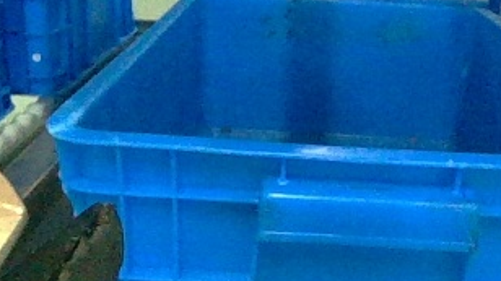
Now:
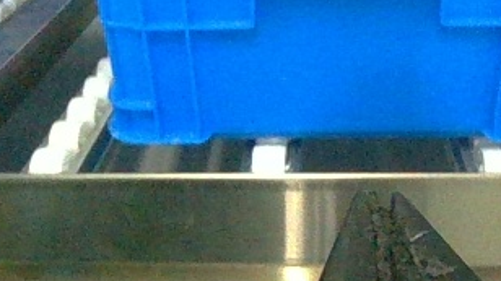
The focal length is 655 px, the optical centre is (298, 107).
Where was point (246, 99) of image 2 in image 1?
out of view
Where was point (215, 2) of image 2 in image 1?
[211, 255]
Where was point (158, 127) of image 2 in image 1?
out of view
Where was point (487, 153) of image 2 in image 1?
out of view
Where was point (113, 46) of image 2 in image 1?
out of view
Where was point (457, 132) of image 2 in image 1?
out of view
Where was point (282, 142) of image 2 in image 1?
out of view
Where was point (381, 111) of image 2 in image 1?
out of view
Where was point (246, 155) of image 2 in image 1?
out of view
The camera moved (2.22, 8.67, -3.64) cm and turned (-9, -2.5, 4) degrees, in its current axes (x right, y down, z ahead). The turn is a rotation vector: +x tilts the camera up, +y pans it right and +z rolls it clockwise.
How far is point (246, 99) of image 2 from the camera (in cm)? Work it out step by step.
Match in image 1: out of view, so can't triangulate
Depth by eye ≈ 41.7 cm
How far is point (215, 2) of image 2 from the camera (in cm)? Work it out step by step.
Match in image 1: (211, 255)
Lens distortion: small
Without the rotation = (211, 255) rotated by (9, 2.5, -4) degrees = (248, 154)
Parallax in y = 154 - 2 = 152 px
Pixels from centre = 154 - 107 = 47 px
Depth = (focal length · move down - pixels from centre · move ahead) / parallax = (655 · 8.67 - 47 · (-3.64)) / 152 = (5678.85 - (-171.08)) / 152 = 5849.93 / 152 = 38.5 cm
